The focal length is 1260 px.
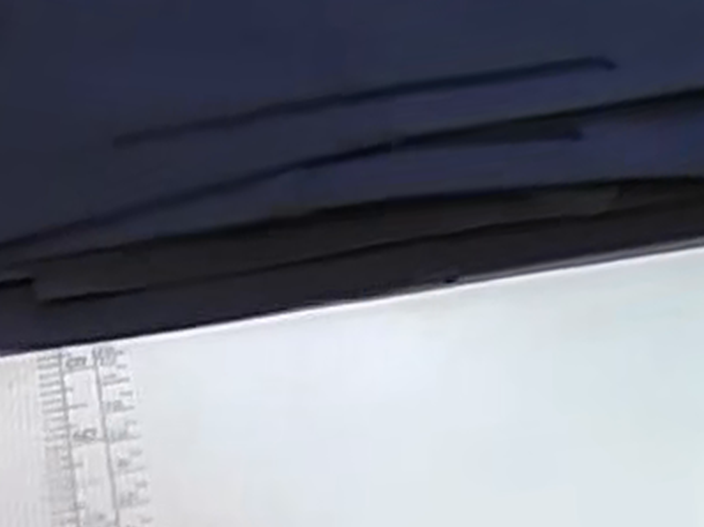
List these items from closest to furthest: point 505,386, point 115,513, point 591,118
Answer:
point 115,513 → point 505,386 → point 591,118

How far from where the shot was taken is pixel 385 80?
0.390 metres

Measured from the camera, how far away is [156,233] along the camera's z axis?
339 mm

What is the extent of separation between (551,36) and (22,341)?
204 millimetres

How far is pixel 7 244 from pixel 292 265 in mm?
78

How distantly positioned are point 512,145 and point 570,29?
0.084 meters

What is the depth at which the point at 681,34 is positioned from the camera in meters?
0.409

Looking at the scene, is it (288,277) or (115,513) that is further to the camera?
(288,277)

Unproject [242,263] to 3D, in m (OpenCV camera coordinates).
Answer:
(-0.029, 0.000, 0.334)

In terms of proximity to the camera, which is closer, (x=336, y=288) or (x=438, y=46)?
(x=336, y=288)

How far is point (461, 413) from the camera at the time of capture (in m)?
0.305

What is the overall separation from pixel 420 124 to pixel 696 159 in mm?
76

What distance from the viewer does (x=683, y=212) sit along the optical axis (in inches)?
13.51

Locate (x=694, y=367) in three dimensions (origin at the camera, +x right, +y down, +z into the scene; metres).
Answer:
(0.085, 0.026, 0.324)

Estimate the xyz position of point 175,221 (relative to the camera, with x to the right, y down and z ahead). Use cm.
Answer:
(-4.8, -1.1, 34.0)

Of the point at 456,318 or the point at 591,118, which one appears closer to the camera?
the point at 456,318

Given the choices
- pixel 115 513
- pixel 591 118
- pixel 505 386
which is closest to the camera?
pixel 115 513

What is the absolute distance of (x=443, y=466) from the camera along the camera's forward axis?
0.293 m

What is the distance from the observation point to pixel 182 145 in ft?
1.183

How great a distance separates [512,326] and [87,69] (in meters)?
0.175

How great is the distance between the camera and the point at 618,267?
339mm

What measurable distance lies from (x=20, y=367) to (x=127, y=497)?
0.052 m

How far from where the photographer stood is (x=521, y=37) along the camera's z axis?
1.337 feet
